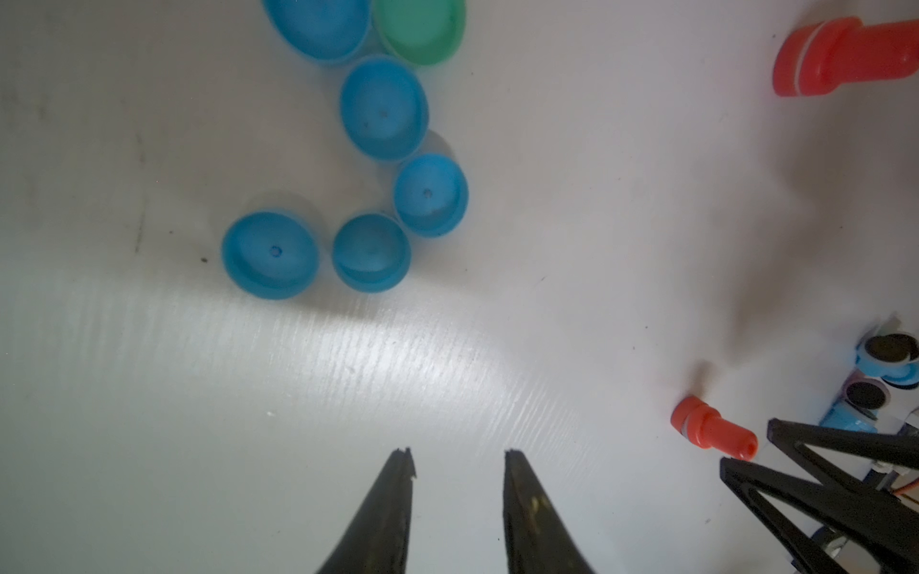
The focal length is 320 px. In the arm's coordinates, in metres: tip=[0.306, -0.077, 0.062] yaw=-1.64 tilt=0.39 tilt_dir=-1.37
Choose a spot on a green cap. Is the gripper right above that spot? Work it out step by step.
Green cap: pixel (423, 29)
Going straight down, the gripper lands at: (416, 370)
Gap right in the picture ≈ 0.006 m
Gap up in the picture ≈ 0.113 m
Picture right, in the arm's axes = (cos(yaw), sin(yaw)) = (cos(-1.64), sin(-1.64)) = (-0.069, -0.998)
Picture up, in the arm's axes = (-sin(yaw), cos(yaw)) = (0.998, -0.069)
Move = gap right × picture right + gap up × picture up = 0.006 × (-0.069, -0.998) + 0.113 × (0.998, -0.069) = (0.112, -0.014) m
New position = tip + move = (0.306, -0.077) + (0.112, -0.014) = (0.418, -0.091) m
Length of the move = √(0.112² + (-0.014)²) = 0.113 m
Lined up (within 0.02 m)? 0.113 ≥ 0.02, so no
